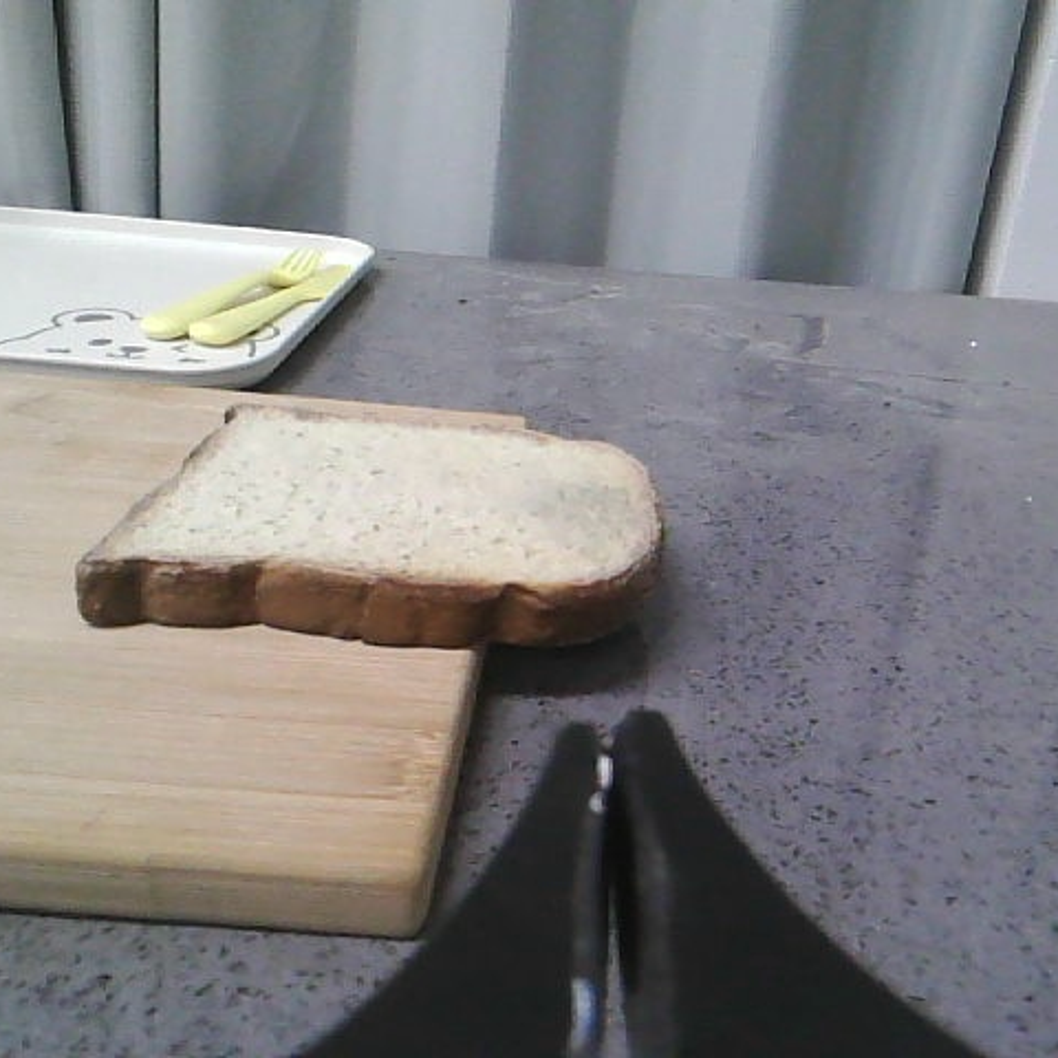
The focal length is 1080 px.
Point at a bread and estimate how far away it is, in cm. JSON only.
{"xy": [371, 530], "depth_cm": 28.4}
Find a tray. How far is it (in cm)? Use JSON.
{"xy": [42, 287], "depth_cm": 57.0}
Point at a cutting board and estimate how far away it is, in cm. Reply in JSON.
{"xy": [252, 776], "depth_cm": 21.8}
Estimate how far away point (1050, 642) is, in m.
0.324
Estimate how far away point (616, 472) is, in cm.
33.1
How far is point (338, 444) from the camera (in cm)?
33.2
